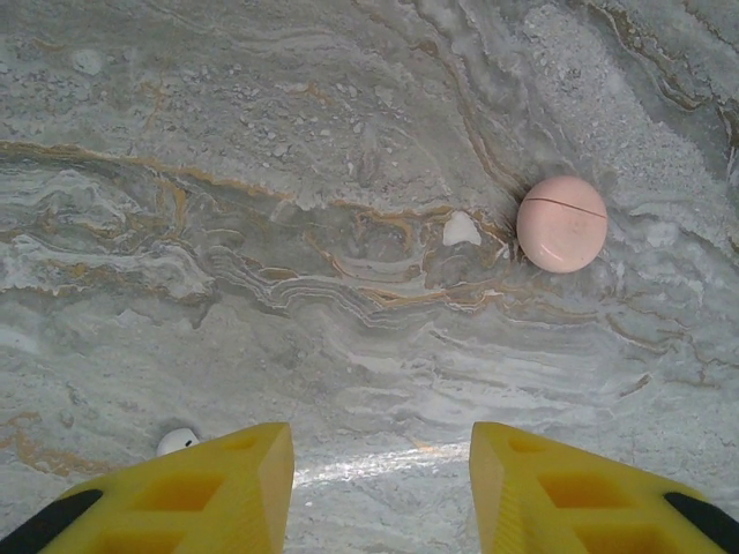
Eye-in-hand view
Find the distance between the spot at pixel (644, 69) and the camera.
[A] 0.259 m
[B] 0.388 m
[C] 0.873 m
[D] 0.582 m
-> [A]
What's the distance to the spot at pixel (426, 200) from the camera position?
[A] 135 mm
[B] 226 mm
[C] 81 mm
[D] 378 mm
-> [B]
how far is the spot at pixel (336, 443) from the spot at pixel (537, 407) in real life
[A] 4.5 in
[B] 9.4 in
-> [A]
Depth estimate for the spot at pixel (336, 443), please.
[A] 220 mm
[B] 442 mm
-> [A]
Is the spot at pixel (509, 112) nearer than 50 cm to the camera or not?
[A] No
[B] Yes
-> [B]
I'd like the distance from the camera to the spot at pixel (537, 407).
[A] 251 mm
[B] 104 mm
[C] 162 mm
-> [A]
